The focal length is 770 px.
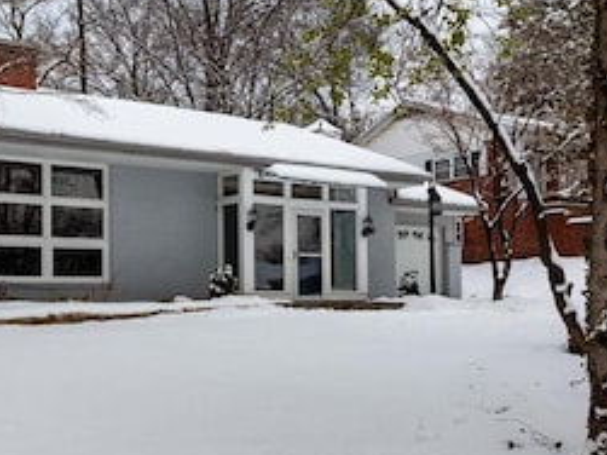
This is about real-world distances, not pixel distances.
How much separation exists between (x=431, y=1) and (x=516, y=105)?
1495 cm

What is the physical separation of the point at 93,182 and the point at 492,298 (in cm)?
954

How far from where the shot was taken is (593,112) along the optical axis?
4.46m

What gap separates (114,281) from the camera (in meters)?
11.5

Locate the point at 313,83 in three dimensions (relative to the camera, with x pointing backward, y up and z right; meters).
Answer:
(-5.16, 0.92, 0.03)

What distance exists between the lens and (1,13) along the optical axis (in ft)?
35.8

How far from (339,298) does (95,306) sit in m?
5.46

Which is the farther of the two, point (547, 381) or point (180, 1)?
point (180, 1)

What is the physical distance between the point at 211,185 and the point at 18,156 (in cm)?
337

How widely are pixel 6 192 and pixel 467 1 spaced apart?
7530 millimetres

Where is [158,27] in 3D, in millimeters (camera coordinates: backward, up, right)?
(-21817, 5587, -4154)

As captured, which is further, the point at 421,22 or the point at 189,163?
the point at 189,163

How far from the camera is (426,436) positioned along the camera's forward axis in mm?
4555

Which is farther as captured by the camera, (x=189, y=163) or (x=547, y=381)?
(x=189, y=163)

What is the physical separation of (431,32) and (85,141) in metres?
6.37

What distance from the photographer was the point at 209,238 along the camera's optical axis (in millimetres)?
12634

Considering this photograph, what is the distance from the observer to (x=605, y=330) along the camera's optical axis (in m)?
4.17

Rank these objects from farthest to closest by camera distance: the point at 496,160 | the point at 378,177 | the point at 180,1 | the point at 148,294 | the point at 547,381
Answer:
the point at 180,1 → the point at 496,160 → the point at 378,177 → the point at 148,294 → the point at 547,381

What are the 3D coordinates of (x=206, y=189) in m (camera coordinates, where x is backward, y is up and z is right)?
(-12.72, 0.61, -1.63)

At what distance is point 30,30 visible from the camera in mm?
19586

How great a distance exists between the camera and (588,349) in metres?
4.23

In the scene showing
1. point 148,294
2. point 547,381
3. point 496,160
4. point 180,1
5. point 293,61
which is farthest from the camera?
point 180,1

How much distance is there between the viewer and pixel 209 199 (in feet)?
41.8
